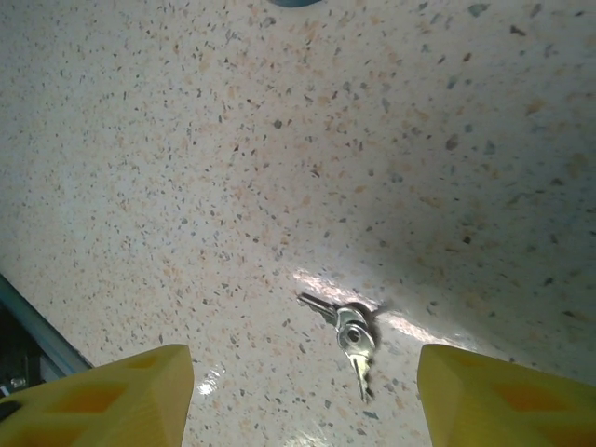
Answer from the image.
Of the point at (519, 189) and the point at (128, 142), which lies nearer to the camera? The point at (519, 189).
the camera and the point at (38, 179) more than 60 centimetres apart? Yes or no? No.
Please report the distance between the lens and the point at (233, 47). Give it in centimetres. 14.3 centimetres.
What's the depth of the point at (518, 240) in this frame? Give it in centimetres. 9.6 centimetres.
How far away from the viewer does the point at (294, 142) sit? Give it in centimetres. 13.3 centimetres.
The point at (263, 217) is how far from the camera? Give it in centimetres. 14.6 centimetres.
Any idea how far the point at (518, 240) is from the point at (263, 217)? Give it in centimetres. 8.9 centimetres.
